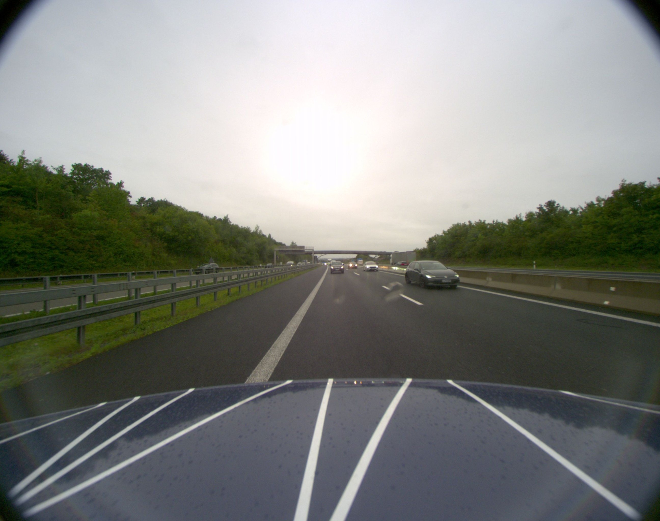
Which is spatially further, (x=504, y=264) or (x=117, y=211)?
(x=504, y=264)

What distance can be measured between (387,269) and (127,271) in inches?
1379

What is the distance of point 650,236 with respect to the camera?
78.7ft

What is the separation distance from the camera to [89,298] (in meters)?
4.64

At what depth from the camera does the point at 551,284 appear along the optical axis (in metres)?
8.41

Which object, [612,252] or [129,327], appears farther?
[612,252]

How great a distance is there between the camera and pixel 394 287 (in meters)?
14.1

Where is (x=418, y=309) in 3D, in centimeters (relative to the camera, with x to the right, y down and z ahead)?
(288, 153, 762)

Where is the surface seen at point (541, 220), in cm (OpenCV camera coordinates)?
(3437, -700, 3784)

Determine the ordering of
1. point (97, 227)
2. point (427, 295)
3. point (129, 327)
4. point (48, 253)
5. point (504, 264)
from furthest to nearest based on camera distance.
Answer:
point (504, 264), point (97, 227), point (48, 253), point (427, 295), point (129, 327)

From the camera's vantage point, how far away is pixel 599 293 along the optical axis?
22.5ft

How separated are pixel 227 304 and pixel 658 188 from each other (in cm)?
4353

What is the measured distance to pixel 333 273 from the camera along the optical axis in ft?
104

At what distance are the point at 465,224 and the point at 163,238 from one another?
6772cm

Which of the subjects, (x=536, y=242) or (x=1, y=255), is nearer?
(x=1, y=255)

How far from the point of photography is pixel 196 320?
23.4ft

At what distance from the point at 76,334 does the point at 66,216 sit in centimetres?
3978

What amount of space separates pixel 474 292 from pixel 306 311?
8.26m

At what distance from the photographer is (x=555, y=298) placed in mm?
8134

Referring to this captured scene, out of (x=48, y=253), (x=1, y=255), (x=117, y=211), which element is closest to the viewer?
(x=1, y=255)

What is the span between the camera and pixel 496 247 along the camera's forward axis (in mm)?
44989

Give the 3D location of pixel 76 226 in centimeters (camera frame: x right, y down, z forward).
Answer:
(-3070, -446, 2786)

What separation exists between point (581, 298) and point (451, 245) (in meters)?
61.9
